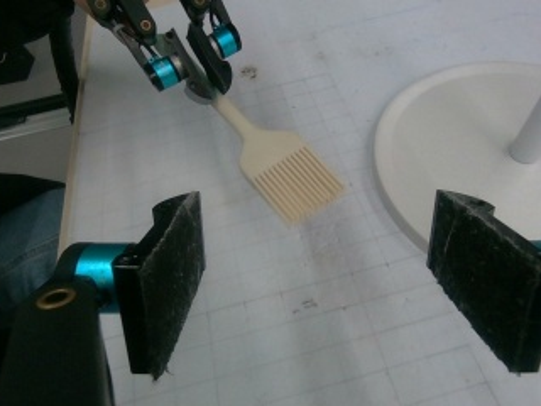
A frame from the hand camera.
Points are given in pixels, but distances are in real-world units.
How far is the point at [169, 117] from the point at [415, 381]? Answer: 11.2 in
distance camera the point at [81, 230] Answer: 11.1 in
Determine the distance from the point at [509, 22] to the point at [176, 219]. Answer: 16.3 in
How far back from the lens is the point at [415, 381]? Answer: 7.7 in
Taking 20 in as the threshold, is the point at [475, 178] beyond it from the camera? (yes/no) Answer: no
